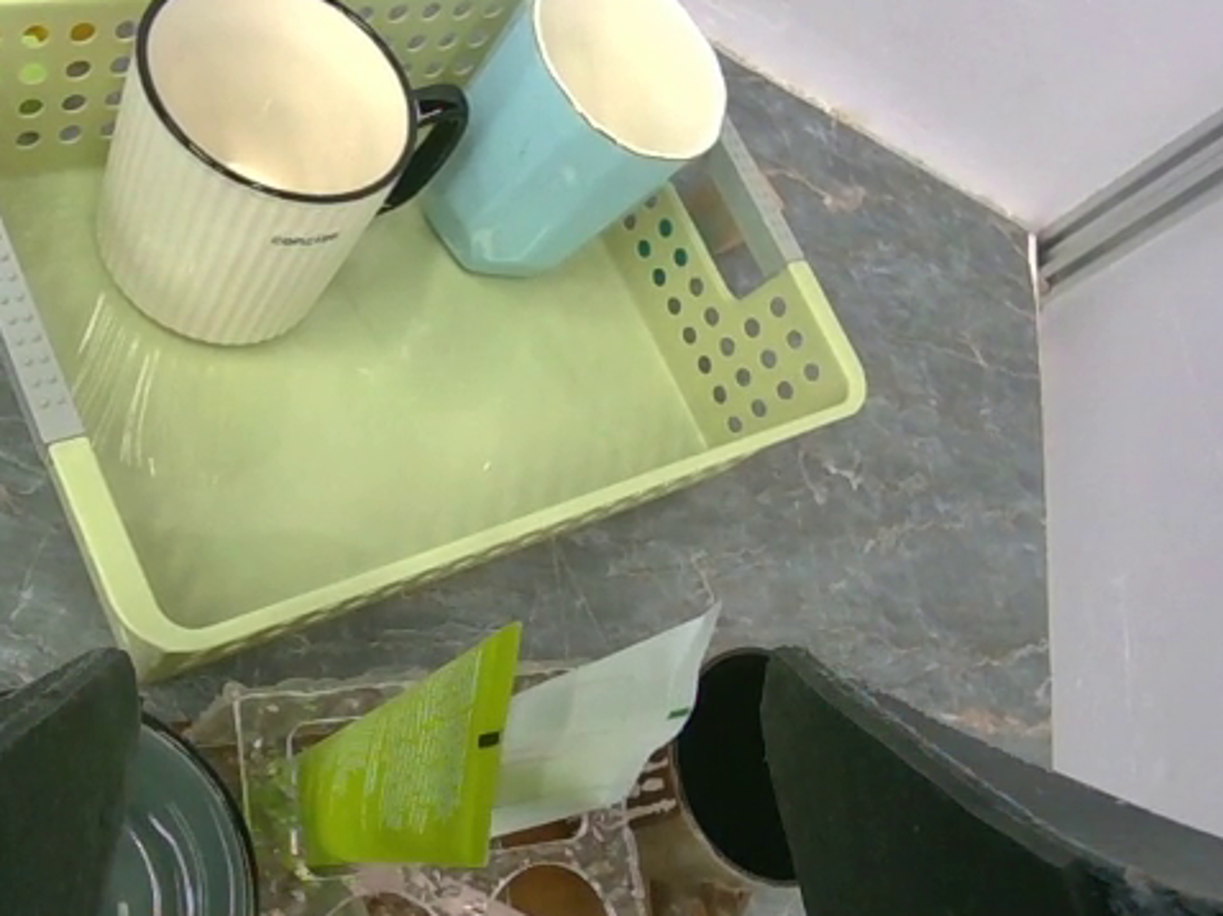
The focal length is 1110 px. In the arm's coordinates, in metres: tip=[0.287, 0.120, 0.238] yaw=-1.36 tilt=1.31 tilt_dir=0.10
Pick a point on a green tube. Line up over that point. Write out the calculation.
Green tube: at (413, 758)
Spot straight below the gripper: (246, 808)
Offset right in the picture ≈ 0.025 m
Offset up in the picture ≈ 0.005 m
Picture right, in the arm's axes = (cos(yaw), sin(yaw)) = (cos(-1.36), sin(-1.36)) = (0.209, -0.978)
Picture up, in the arm's axes = (-sin(yaw), cos(yaw)) = (0.978, 0.209)
Move = offset right · picture right + offset up · picture up = 0.025 · (0.209, -0.978) + 0.005 · (0.978, 0.209) = (0.010, -0.023) m
Goal = tip + move = (0.287, 0.120) + (0.010, -0.023) = (0.297, 0.097) m
Distance to move = √(0.010² + (-0.023)²) = 0.025 m
Lined up before moving (within 0.02 m)? 0.025 ≥ 0.02, so no
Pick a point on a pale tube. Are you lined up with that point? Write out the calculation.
Pale tube: at (610, 715)
Spot straight below the gripper: (246, 808)
Offset right in the picture ≈ 0.053 m
Offset up in the picture ≈ 0.010 m
Picture right, in the arm's axes = (cos(yaw), sin(yaw)) = (cos(-1.36), sin(-1.36)) = (0.209, -0.978)
Picture up, in the arm's axes = (-sin(yaw), cos(yaw)) = (0.978, 0.209)
Move = offset right · picture right + offset up · picture up = 0.053 · (0.209, -0.978) + 0.010 · (0.978, 0.209) = (0.021, -0.050) m
Goal = tip + move = (0.287, 0.120) + (0.021, -0.050) = (0.308, 0.070) m
Distance to move = √(0.021² + (-0.050)²) = 0.054 m
Lined up (within 0.02 m)? 0.054 ≥ 0.02, so no
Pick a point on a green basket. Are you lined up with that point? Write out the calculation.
Green basket: at (405, 438)
Spot straight below the gripper: (246, 808)
Offset right in the picture ≈ 0.072 m
Offset up in the picture ≈ 0.160 m
Picture right, in the arm's axes = (cos(yaw), sin(yaw)) = (cos(-1.36), sin(-1.36)) = (0.209, -0.978)
Picture up, in the arm's axes = (-sin(yaw), cos(yaw)) = (0.978, 0.209)
Move = offset right · picture right + offset up · picture up = 0.072 · (0.209, -0.978) + 0.160 · (0.978, 0.209) = (0.172, -0.037) m
Goal = tip + move = (0.287, 0.120) + (0.172, -0.037) = (0.459, 0.083) m
Distance to move = √(0.172² + (-0.037)²) = 0.176 m
Lined up (within 0.02 m)? 0.176 ≥ 0.02, so no
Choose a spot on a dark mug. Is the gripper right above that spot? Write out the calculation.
Dark mug: at (738, 771)
Spot straight below the gripper: (246, 808)
Offset right in the picture ≈ 0.156 m
Offset up in the picture ≈ 0.025 m
Picture right, in the arm's axes = (cos(yaw), sin(yaw)) = (cos(-1.36), sin(-1.36)) = (0.209, -0.978)
Picture up, in the arm's axes = (-sin(yaw), cos(yaw)) = (0.978, 0.209)
Move = offset right · picture right + offset up · picture up = 0.156 · (0.209, -0.978) + 0.025 · (0.978, 0.209) = (0.057, -0.147) m
Goal = tip + move = (0.287, 0.120) + (0.057, -0.147) = (0.344, -0.027) m
Distance to move = √(0.057² + (-0.147)²) = 0.158 m
Lined up (within 0.02 m)? 0.158 ≥ 0.02, so no
